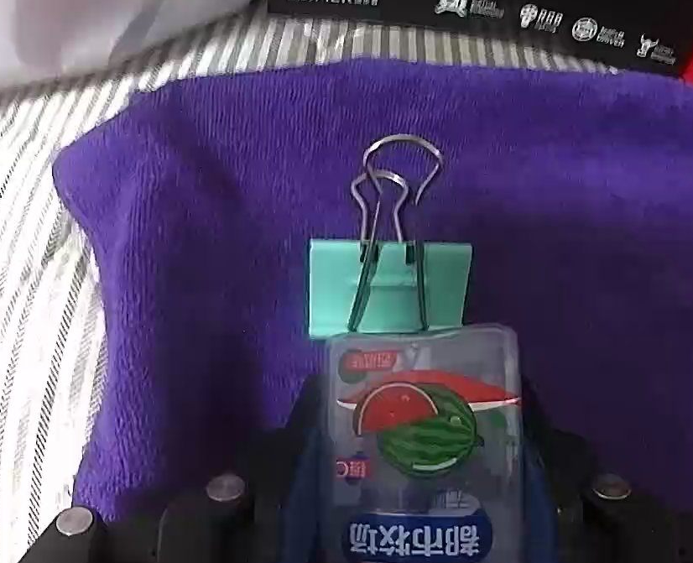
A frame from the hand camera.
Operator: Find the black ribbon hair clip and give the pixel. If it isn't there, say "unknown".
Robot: unknown
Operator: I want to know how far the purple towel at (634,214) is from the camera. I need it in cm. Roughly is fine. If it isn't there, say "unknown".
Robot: 16
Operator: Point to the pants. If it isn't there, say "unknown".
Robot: unknown
